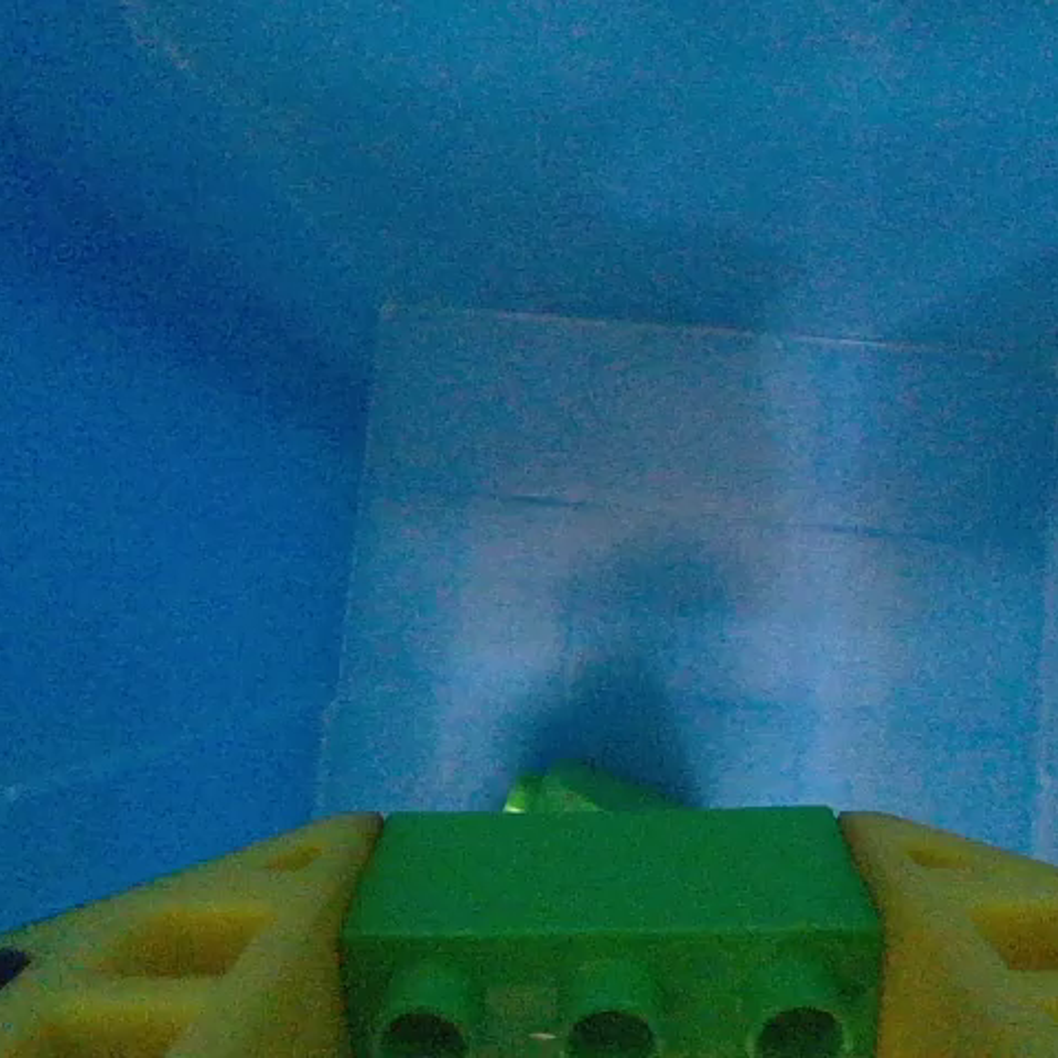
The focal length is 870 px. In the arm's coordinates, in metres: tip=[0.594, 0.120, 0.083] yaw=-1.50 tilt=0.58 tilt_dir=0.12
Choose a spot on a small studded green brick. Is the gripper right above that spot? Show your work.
Small studded green brick: pixel (607, 882)
Spot straight below the gripper: (611, 858)
Offset right in the image ≈ 0.000 m
Offset up in the image ≈ 0.001 m
Image right, in the arm's axes = (cos(yaw), sin(yaw)) = (cos(-1.50), sin(-1.50)) = (0.071, -0.997)
Image up, in the arm's axes = (-sin(yaw), cos(yaw)) = (0.997, 0.071)
Move = offset right × image right + offset up × image up = 0.000 × (0.071, -0.997) + 0.001 × (0.997, 0.071) = (0.001, 0.000) m
Target = tip + move = (0.594, 0.120) + (0.001, 0.000) = (0.595, 0.120) m
Length of the move = √(0.001² + 0.000²) = 0.001 m
Lined up (within 0.02 m)? 0.001 < 0.02, so yes
